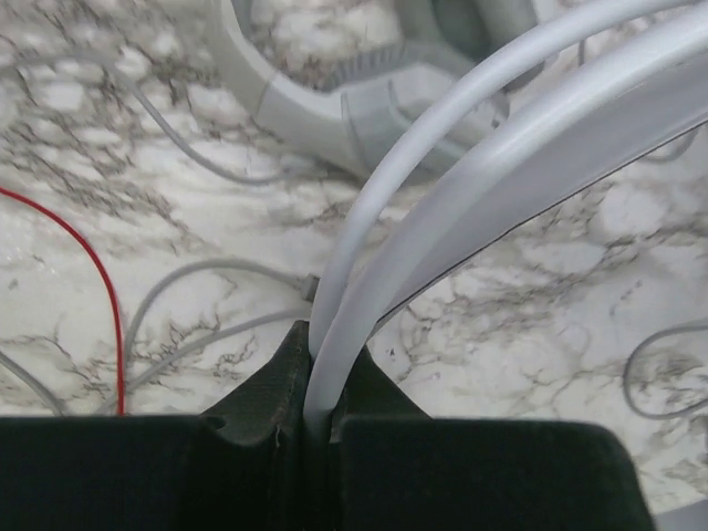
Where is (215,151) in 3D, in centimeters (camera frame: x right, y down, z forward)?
(-9.0, -7.4, 31.0)

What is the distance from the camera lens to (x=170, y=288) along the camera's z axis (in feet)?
0.99

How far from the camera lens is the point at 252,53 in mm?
250

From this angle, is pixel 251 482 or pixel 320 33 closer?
pixel 251 482

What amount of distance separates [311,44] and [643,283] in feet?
1.08

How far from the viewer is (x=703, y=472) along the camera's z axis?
16.58 inches

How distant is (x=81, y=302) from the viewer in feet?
0.95

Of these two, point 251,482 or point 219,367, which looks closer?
point 251,482

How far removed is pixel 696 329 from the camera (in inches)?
16.51

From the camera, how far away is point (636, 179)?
1.318ft

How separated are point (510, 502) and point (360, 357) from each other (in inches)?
3.08

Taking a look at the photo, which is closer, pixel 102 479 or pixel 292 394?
pixel 102 479

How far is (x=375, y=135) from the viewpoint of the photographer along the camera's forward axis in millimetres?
256

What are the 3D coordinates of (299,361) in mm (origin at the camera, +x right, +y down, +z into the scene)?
(-12, 21, 104)

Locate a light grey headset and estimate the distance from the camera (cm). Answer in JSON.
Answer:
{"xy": [343, 105], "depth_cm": 25.3}

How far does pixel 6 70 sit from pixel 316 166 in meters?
0.19

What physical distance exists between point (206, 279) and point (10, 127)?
0.14m

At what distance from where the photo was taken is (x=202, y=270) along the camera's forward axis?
0.31 m
